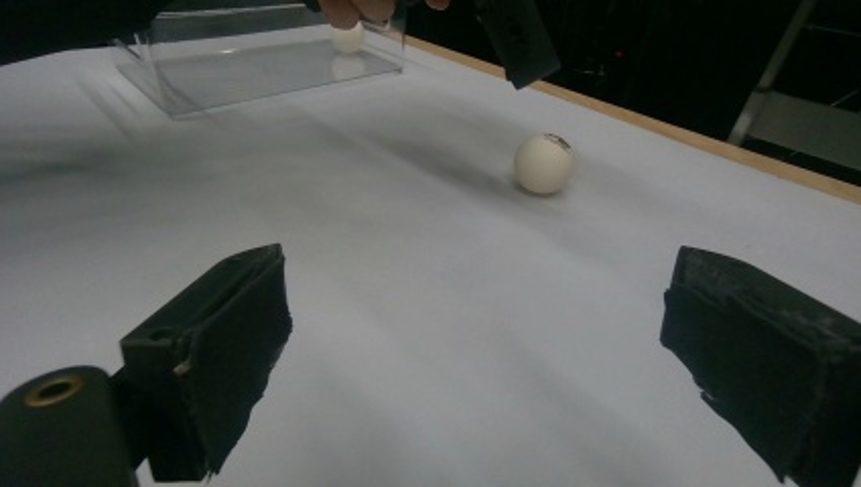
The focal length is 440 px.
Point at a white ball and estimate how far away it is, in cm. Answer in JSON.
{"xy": [545, 155], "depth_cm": 28.0}
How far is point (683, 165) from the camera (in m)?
0.358
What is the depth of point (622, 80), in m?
1.444
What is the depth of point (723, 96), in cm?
126.7
